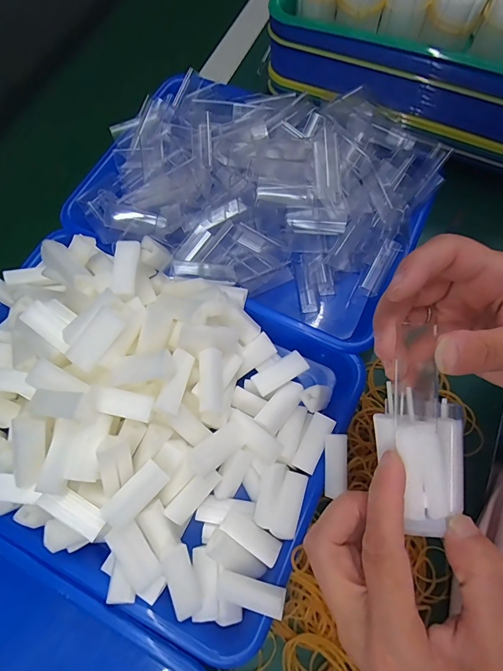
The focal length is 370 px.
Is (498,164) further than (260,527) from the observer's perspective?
Yes

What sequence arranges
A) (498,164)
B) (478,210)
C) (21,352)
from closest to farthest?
(21,352), (498,164), (478,210)

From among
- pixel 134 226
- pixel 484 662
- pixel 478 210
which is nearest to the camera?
pixel 484 662

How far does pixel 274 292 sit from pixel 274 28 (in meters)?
0.255

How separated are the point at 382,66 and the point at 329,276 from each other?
198 mm

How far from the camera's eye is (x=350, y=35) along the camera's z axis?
0.335 m

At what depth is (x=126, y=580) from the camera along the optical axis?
0.248 meters

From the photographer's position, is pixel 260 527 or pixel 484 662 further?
pixel 260 527

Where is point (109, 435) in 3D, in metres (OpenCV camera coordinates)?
(-0.097, 0.068, 0.255)

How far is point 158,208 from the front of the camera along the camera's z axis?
0.339m

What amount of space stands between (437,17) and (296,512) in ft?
1.385

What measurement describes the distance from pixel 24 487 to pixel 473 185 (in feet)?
1.635

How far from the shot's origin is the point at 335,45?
34.6cm

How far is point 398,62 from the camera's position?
0.336 meters

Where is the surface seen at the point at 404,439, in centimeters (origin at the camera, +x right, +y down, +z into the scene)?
(7.4, 5.1, 18.1)

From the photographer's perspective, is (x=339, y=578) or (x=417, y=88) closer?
(x=339, y=578)

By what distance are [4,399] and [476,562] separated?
12.18 inches

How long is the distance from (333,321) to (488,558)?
0.724 feet

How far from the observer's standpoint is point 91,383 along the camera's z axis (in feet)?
0.871

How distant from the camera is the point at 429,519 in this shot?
0.589 ft

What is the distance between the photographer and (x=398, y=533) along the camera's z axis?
0.163m

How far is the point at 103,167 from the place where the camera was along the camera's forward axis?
0.379 m

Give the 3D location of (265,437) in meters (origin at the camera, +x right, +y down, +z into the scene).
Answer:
(0.010, 0.077, 0.282)
